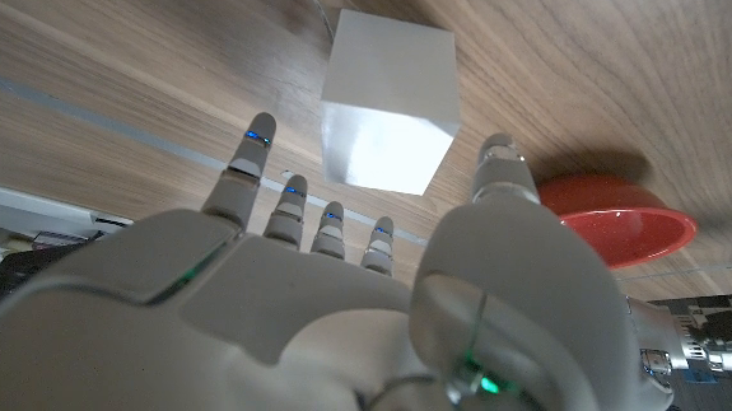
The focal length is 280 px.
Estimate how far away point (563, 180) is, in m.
0.260
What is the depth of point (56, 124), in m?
0.257
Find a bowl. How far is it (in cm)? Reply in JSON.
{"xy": [618, 228], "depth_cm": 29.6}
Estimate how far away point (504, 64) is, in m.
0.178
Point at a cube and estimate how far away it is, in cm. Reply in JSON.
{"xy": [388, 101], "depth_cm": 12.8}
